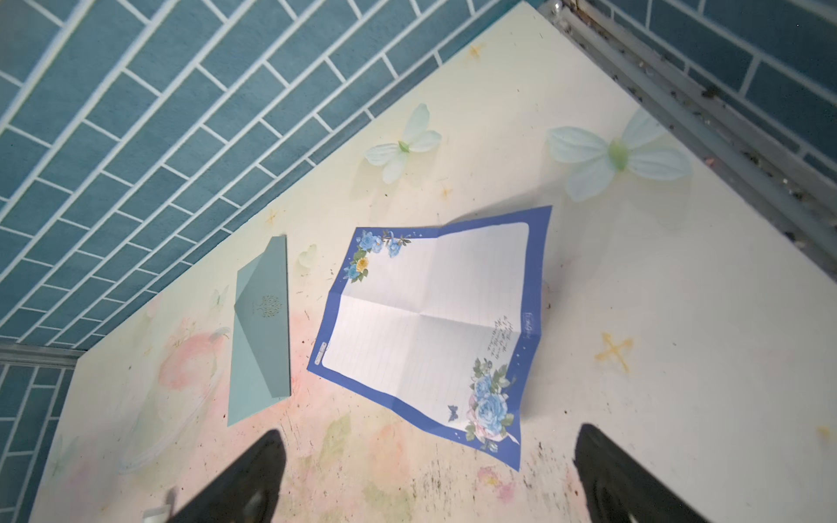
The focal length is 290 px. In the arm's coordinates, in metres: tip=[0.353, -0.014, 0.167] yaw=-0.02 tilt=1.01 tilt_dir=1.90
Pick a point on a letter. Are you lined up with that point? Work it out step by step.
Letter: pixel (430, 317)
Spot straight below the gripper: (512, 435)
Error right in the picture ≈ -0.072 m
Error up in the picture ≈ 0.093 m
Picture right, in the arm's axes = (cos(yaw), sin(yaw)) = (cos(-0.02), sin(-0.02)) = (1.000, -0.020)
Picture up, in the arm's axes = (-sin(yaw), cos(yaw)) = (0.020, 1.000)
Move = error right · picture right + error up · picture up = -0.072 · (1.000, -0.020) + 0.093 · (0.020, 1.000) = (-0.070, 0.094) m
New position = tip + move = (0.353, -0.014) + (-0.070, 0.094) = (0.283, 0.080) m
Length of the move = √((-0.070)² + 0.094²) = 0.117 m
Lined up (within 0.02 m)? 0.117 ≥ 0.02, so no
